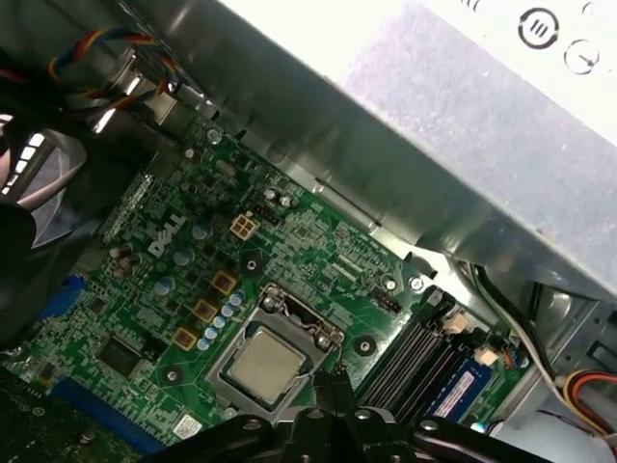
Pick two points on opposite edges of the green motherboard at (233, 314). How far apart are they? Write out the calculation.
Physical size ≈ 16.1 cm
Opposite edges: (148, 433), (318, 198)
Apparent size = sqrt((318 - 148)^2 + (433 - 198)^2) = 290 px
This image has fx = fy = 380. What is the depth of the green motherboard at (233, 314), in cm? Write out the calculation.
Distance from the camera = focal length * physical size / apparent size = 380 * 16.1 / 290 = 21.1 cm
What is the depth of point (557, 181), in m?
0.062
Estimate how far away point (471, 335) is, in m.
0.190
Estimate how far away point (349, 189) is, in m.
0.170
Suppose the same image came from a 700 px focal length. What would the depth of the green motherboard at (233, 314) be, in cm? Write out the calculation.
Distance from the camera = focal length * physical size / apparent size = 700 * 16.1 / 290 = 38.9 cm
